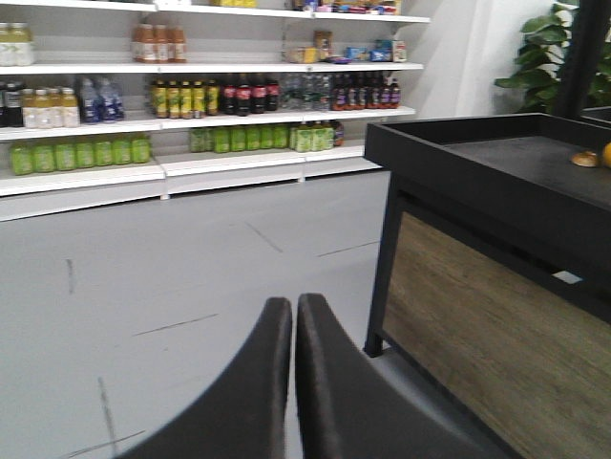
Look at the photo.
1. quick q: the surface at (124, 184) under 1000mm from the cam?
no
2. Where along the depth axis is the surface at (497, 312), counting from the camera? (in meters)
1.070m from the camera.
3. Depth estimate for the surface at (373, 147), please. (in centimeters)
Roughly 126.8cm.
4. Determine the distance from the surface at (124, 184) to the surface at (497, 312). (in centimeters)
That's roughly 201.9cm.
